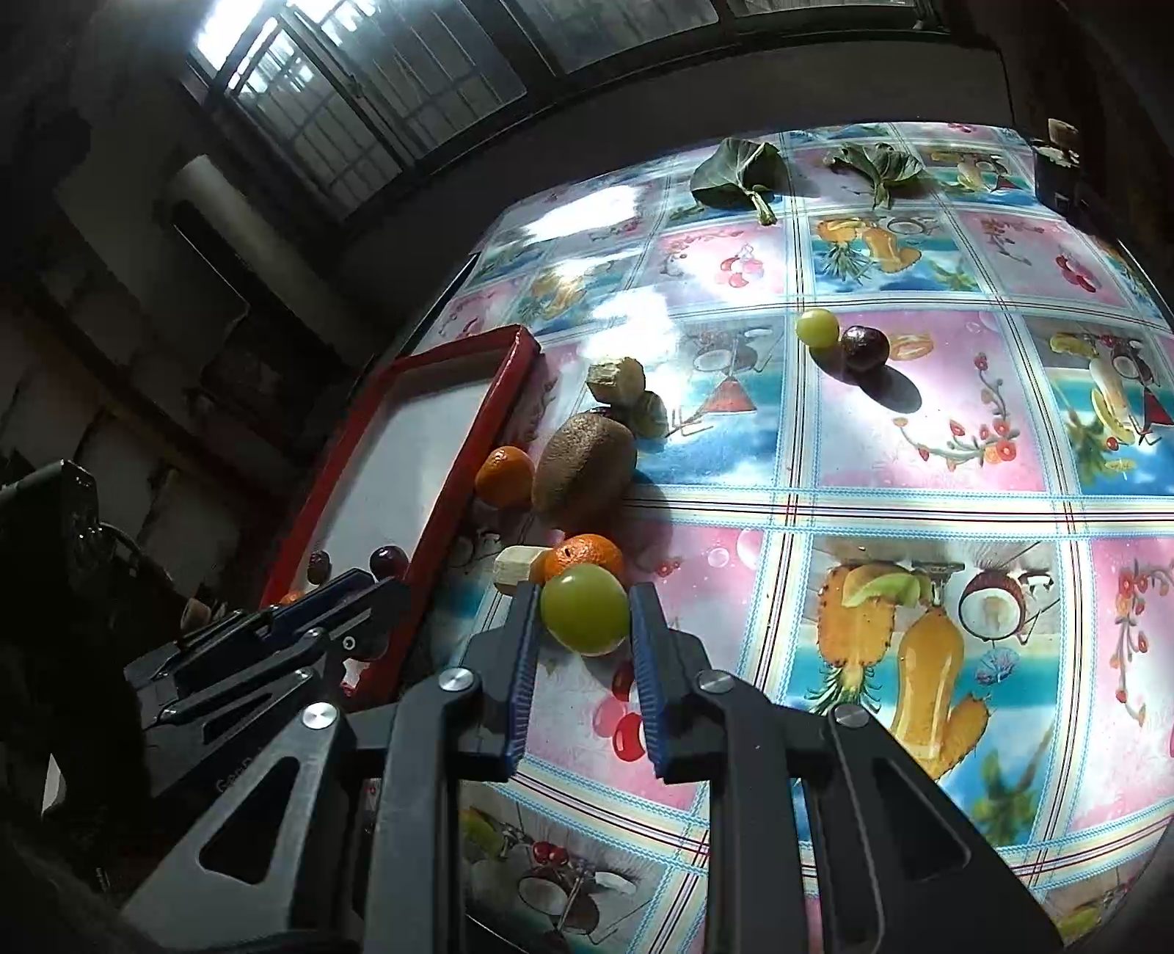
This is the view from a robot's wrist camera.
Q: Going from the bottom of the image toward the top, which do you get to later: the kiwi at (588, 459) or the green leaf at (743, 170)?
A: The green leaf.
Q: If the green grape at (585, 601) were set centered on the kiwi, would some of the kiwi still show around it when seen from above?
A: Yes.
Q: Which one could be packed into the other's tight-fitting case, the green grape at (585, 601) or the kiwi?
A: The green grape.
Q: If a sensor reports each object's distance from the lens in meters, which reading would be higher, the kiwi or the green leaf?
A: The green leaf.
